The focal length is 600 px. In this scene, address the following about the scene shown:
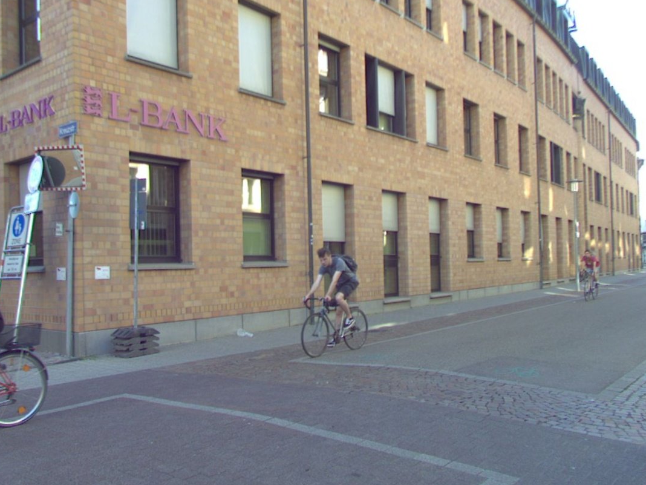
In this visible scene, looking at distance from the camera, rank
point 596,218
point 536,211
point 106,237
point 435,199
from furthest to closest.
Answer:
point 596,218
point 536,211
point 435,199
point 106,237

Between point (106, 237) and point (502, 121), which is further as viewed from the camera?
point (502, 121)

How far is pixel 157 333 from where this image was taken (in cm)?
1022

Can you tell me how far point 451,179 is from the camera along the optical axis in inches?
864

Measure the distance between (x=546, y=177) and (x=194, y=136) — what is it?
23904 mm

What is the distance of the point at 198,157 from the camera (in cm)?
1208

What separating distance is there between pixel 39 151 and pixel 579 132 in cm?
3617

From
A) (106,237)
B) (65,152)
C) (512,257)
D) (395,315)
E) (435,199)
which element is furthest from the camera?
(512,257)

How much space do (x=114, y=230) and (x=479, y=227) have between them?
1689 cm

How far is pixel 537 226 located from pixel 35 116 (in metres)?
24.4

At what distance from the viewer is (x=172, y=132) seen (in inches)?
452

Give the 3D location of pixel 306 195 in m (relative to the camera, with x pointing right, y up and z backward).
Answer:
(-0.43, 1.13, -14.95)

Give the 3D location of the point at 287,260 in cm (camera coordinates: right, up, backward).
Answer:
(-85, -41, -1426)

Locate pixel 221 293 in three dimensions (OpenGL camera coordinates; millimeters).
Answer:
(-2114, -1037, -12423)

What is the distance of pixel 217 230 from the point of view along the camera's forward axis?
12394 millimetres

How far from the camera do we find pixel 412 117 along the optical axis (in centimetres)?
1995

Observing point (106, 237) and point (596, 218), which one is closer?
point (106, 237)

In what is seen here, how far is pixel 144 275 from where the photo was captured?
426 inches

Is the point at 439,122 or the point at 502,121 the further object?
the point at 502,121

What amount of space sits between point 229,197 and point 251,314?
2.53 metres

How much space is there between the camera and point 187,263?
1185 cm

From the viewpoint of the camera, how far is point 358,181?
17.0 metres

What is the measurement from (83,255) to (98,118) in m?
2.35
